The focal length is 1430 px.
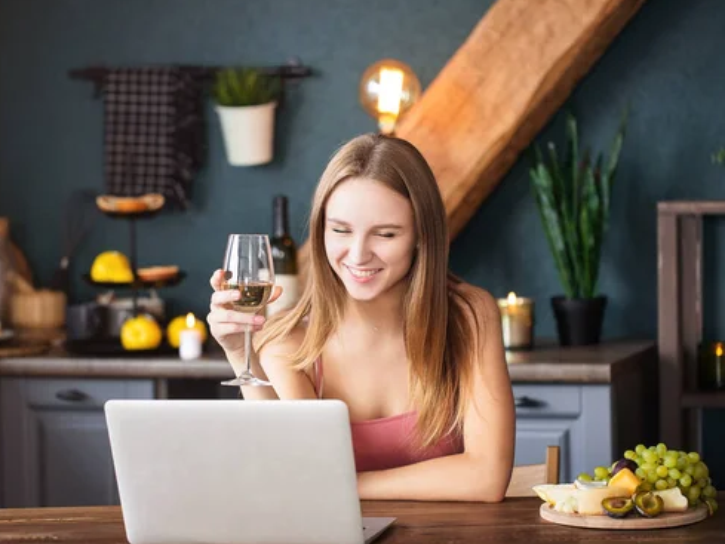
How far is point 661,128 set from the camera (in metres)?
4.44

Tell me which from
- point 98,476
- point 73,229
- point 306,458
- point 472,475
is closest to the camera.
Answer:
point 306,458

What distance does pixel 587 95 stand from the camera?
4.47 meters

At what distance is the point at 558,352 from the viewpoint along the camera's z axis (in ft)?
13.4

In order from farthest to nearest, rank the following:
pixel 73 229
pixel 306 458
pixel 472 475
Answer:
pixel 73 229 → pixel 472 475 → pixel 306 458

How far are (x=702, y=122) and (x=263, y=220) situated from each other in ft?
4.71

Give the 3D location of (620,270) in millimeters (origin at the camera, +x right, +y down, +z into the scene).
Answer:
(810, -5, 4484)

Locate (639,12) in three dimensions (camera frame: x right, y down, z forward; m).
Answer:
(0.86, -0.81, 4.43)

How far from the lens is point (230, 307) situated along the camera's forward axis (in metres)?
2.22

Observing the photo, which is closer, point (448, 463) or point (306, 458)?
point (306, 458)

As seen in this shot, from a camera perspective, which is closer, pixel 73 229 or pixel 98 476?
pixel 98 476

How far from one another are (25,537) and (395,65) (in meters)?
2.50

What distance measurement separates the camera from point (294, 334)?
2722 millimetres

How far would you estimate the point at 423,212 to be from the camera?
8.34ft

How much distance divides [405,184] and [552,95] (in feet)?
6.19

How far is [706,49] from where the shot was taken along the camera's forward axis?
441 centimetres

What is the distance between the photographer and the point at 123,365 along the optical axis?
13.2 feet

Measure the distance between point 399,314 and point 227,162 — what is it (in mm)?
2122

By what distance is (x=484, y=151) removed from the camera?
4.25 m

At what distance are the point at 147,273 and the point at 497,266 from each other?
3.63 ft

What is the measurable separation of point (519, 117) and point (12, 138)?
176 cm

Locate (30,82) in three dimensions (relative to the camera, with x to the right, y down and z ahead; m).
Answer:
(-1.12, -0.64, 4.82)

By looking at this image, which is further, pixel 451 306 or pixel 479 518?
pixel 451 306
